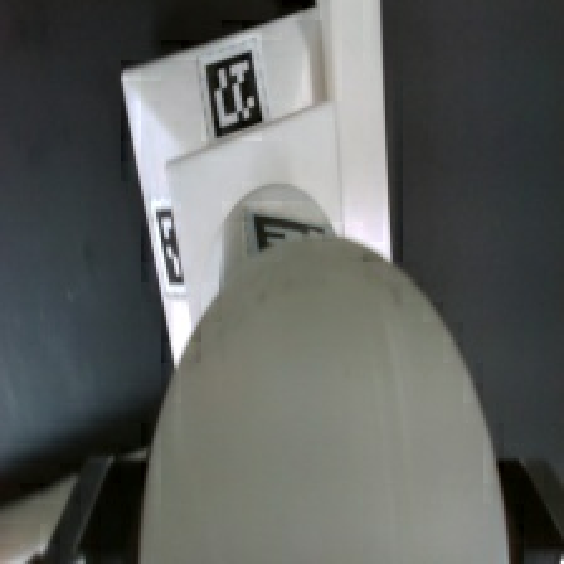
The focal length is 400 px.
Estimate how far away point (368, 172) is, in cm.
17.5
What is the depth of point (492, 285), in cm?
22.9
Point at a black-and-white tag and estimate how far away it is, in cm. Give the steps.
Location: (232, 76)
Edges: (202, 93), (262, 83)
Apparent span = √((262 - 202)² + (93 - 83)²) = 61 px
True span ≈ 2.6 cm
Distance from the camera = focal length × true span / apparent span = 400 × 2.6 / 61 = 17.0 cm
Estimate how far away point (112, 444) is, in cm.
21.7
